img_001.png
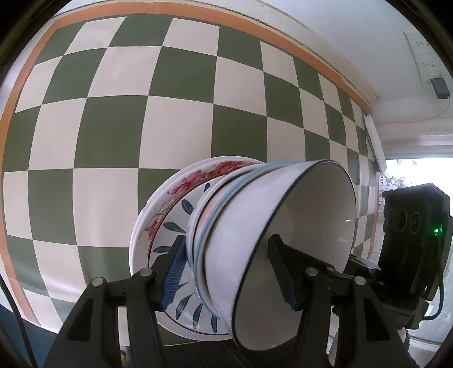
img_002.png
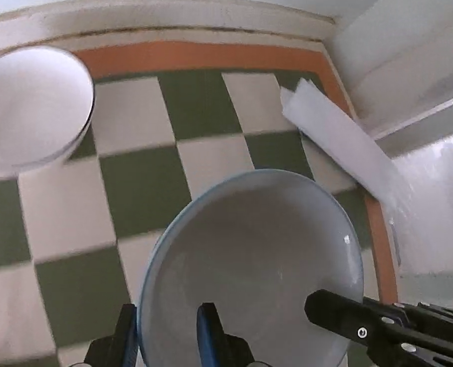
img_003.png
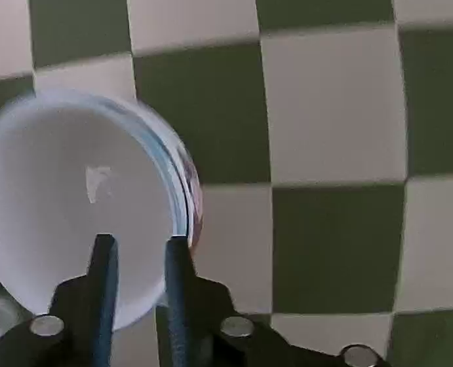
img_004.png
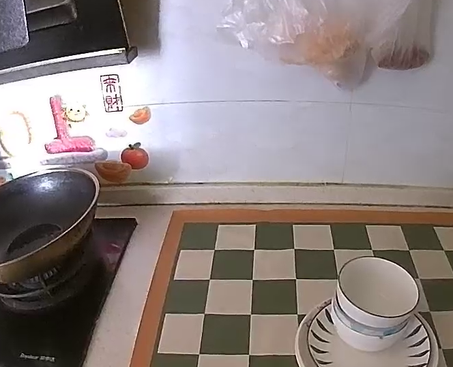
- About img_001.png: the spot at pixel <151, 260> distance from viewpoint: 4.8 inches
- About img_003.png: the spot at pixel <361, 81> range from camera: 7.9 inches
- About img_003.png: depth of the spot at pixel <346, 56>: 7.8 inches
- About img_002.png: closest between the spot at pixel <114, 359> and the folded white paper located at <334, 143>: The spot at pixel <114, 359>
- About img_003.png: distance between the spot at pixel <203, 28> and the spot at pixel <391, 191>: 5.4 inches
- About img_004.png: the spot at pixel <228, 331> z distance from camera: 24.5 inches
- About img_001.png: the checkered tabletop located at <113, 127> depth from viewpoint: 5.5 inches
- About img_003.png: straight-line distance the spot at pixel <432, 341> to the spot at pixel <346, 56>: 7.1 inches
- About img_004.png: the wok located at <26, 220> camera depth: 31.3 inches
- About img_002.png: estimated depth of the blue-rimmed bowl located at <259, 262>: 6.0 inches
